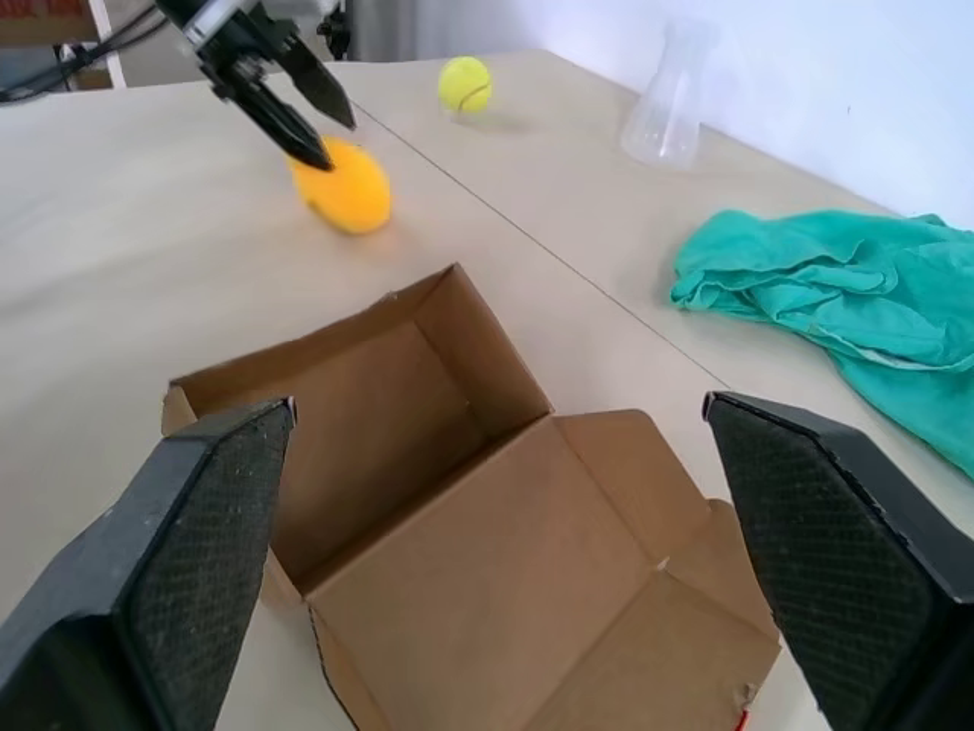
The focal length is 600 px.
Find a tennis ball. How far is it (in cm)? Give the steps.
Pixel: (464, 81)
Edge pixels: (439, 85), (492, 85)
Apparent span = 492 − 439 = 53 px
Physical span ≈ 5.6 cm
Distance from the camera = focal length × physical span ÷ apparent span = 600 × 5.6 ÷ 53 = 63.4 cm
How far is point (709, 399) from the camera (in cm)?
9.8
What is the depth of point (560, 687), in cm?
23.5
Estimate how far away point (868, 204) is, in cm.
62.0
